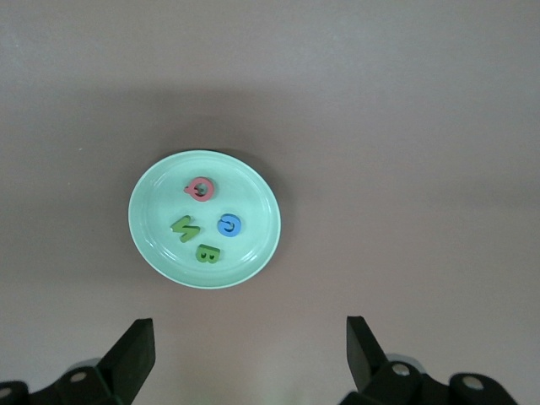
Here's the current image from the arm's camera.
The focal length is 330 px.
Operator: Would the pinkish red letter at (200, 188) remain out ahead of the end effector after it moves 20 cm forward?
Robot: yes
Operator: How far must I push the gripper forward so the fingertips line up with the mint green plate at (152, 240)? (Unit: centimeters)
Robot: 28.6 cm ahead.
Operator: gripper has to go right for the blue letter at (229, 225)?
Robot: no
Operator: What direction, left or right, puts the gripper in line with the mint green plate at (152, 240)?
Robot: Left, I think.
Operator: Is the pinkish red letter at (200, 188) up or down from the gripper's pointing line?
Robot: It's up.
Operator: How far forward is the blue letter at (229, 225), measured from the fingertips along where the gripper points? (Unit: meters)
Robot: 0.284 m ahead.
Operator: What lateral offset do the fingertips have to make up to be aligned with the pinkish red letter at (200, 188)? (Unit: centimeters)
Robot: Around 8.1 cm left.
